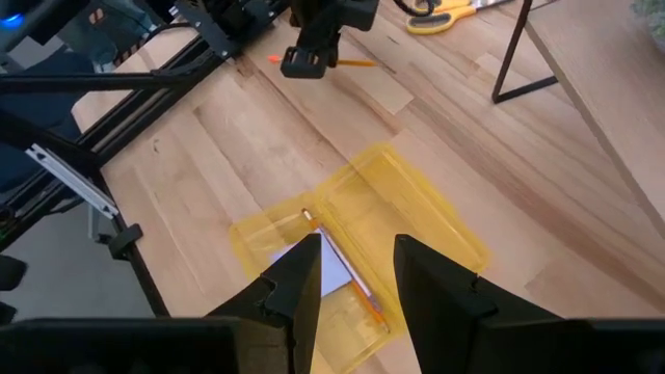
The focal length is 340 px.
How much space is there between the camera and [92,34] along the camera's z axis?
1.948 metres

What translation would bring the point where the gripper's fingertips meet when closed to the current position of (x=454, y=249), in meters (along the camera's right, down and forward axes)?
(0.141, 0.055, 0.301)

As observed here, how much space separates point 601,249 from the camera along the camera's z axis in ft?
1.218

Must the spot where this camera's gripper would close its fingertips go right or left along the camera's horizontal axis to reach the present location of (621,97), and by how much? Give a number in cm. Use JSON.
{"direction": "right", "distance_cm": 23.2}

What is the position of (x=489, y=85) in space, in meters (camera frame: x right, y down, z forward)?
(0.222, -0.144, 0.466)

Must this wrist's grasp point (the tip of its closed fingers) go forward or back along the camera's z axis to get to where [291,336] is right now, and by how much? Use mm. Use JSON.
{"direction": "back", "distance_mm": 50}

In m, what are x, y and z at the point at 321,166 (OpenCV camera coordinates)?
(-0.012, -0.033, 0.493)

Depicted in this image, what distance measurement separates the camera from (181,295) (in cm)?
48.4

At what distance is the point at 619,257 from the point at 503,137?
183mm

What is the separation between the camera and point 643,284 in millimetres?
352

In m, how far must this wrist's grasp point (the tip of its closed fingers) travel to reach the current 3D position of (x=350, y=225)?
0.345

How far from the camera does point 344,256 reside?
1.449 feet

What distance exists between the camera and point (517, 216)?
404 mm

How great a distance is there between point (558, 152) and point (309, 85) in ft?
1.197

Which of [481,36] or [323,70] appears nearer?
[323,70]

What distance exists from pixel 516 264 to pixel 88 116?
30.48 inches

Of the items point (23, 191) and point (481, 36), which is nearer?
point (481, 36)

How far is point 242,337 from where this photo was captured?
0.117 feet

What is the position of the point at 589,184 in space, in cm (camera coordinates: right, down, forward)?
(30.7, -0.6, 39.4)

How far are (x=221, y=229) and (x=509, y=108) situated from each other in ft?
1.437

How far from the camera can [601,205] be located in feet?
1.260

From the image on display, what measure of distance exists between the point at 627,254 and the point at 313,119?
42.3 centimetres

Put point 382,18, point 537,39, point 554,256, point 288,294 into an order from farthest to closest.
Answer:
point 382,18, point 554,256, point 537,39, point 288,294

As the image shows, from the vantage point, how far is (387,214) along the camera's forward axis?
44.6 cm

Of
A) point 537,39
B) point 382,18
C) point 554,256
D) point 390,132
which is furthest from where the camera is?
point 382,18

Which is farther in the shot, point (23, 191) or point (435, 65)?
point (23, 191)

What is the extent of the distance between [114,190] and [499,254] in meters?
0.609
